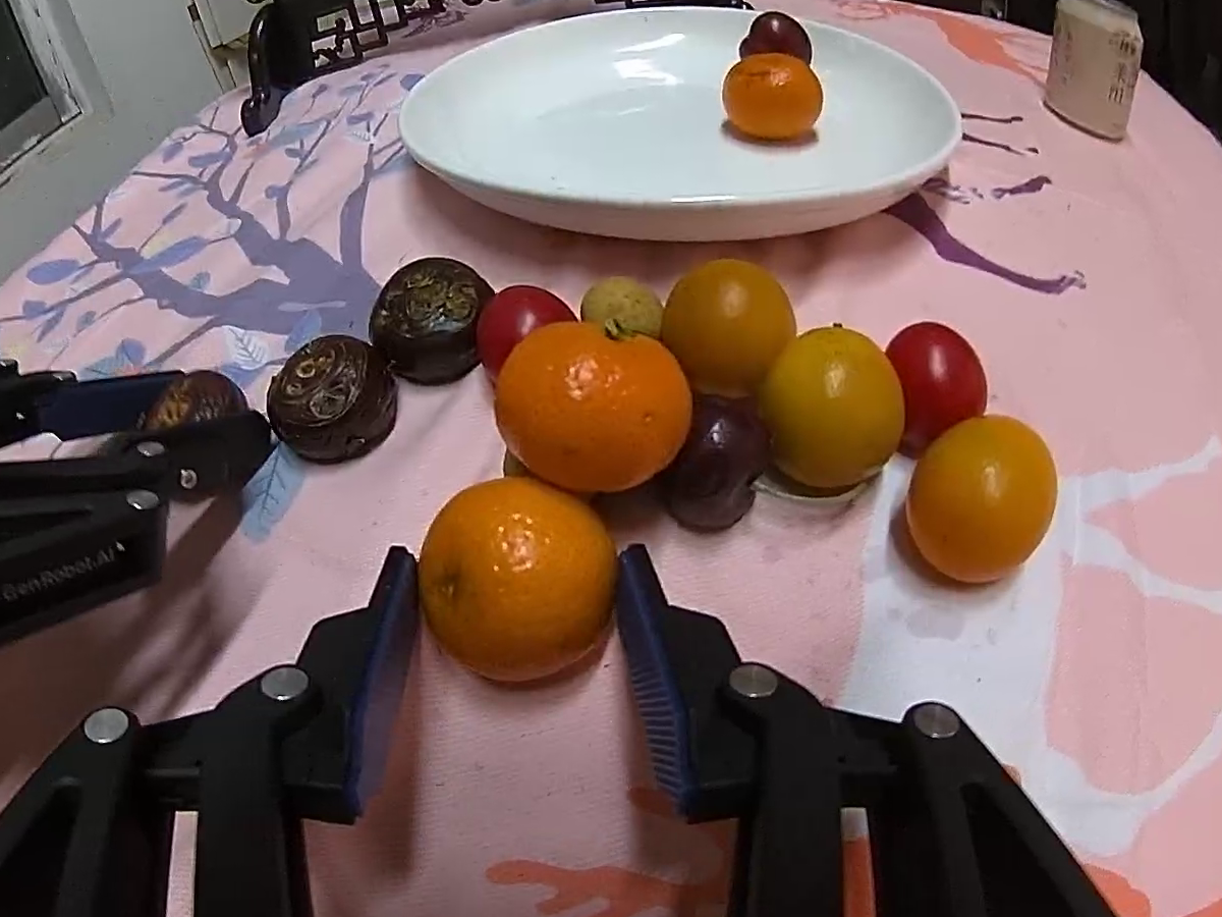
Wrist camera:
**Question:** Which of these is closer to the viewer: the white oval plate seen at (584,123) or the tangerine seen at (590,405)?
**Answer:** tangerine

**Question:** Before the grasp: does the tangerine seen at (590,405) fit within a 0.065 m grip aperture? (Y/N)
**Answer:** Y

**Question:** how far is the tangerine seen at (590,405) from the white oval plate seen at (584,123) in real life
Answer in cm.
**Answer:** 23

